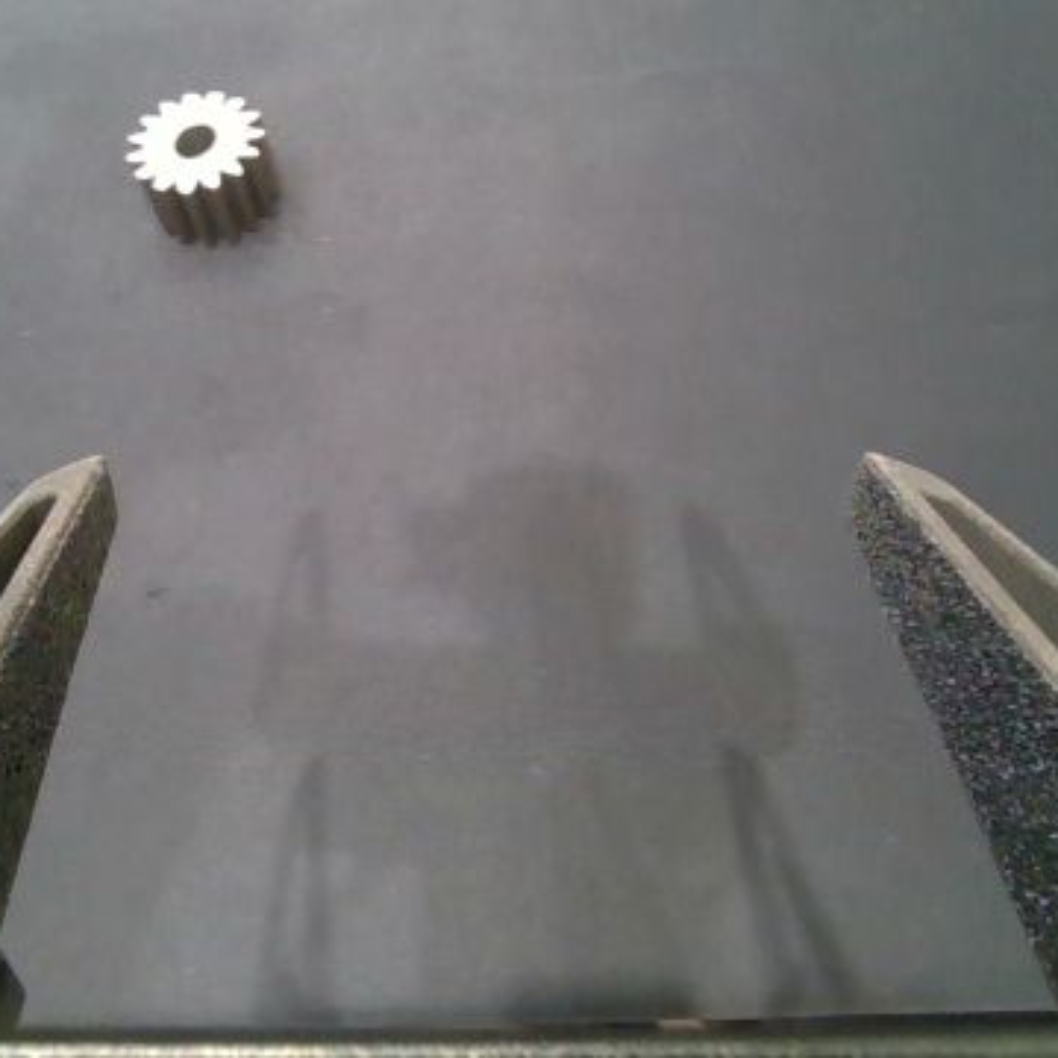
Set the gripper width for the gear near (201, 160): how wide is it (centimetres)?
Best guess: 4.1 cm.
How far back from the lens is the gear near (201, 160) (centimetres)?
Somewhere near 28.9 cm.
